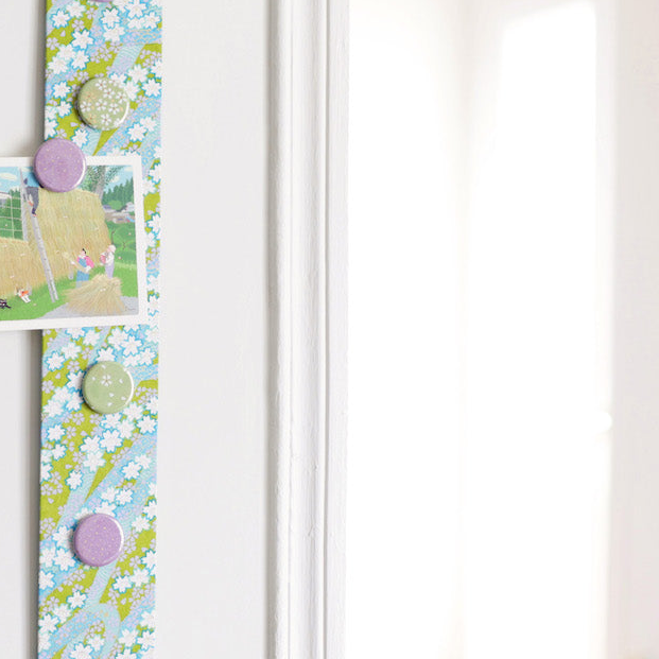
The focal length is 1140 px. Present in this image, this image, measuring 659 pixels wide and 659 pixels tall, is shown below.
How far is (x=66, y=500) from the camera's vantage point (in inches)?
28.5

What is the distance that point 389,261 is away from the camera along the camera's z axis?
9.09 ft

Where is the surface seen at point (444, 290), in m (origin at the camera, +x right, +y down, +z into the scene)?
(0.29, -0.10, 2.86)

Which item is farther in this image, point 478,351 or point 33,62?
point 478,351

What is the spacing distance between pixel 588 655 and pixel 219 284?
1.99m

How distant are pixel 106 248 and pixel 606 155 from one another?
1908mm

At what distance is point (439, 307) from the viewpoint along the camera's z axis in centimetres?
286

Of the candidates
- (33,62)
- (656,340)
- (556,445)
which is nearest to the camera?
(33,62)

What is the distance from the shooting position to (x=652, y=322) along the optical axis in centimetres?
160

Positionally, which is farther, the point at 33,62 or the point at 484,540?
the point at 484,540

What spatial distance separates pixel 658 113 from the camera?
1587 mm

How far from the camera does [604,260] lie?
2.46 meters

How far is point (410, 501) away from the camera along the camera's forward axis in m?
2.83

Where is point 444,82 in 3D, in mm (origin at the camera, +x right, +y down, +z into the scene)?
(285, -617, 2842)

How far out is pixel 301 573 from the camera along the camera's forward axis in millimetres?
810

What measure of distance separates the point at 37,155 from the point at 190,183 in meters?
0.11

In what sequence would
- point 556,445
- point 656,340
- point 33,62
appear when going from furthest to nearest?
point 556,445 → point 656,340 → point 33,62

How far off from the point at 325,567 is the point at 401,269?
79.0 inches

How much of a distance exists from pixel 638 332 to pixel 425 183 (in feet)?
4.17

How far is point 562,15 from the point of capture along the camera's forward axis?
8.43ft

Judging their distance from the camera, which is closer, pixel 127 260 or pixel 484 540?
pixel 127 260

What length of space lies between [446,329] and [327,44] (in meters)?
2.10

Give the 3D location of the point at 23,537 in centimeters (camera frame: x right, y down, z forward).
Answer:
(-20, 13, 73)
